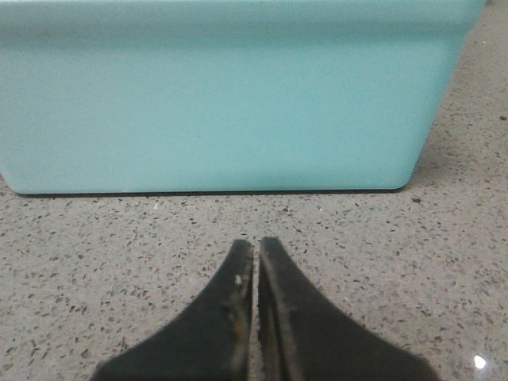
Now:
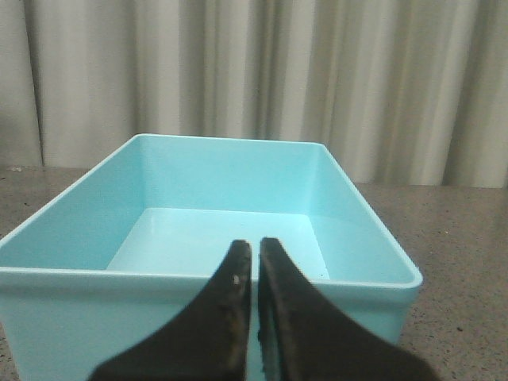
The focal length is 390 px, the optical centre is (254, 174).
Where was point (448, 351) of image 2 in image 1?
[494, 135]
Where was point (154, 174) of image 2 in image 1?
out of view
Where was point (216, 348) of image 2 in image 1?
on the gripper
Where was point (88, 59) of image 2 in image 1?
out of view
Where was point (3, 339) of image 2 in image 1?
out of view
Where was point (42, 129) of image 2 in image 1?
out of view
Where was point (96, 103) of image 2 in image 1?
out of view
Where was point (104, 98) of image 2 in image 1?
out of view
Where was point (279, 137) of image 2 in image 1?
out of view
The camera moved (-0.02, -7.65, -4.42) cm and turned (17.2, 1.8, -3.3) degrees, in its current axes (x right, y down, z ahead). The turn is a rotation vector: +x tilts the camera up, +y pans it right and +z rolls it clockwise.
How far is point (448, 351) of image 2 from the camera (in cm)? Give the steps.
In image 1: (494, 135)
Lens distortion: small
Without the rotation = (494, 135) rotated by (-17.2, -1.8, 3.3) degrees = (481, 267)
Parallax in y = 267 - 351 = -84 px
Pixels from centre = 267 - 174 = 93 px
Depth = (focal length · move down - pixels from centre · move ahead) / parallax = (390 · (-7.65) - 93 · (-4.42)) / (-84) = (-2983.5 - (-411.06)) / (-84) = -2572.44 / (-84) = 30.6 cm
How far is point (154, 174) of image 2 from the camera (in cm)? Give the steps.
In image 1: out of view, so can't triangulate
Estimated depth ≈ 50.2 cm
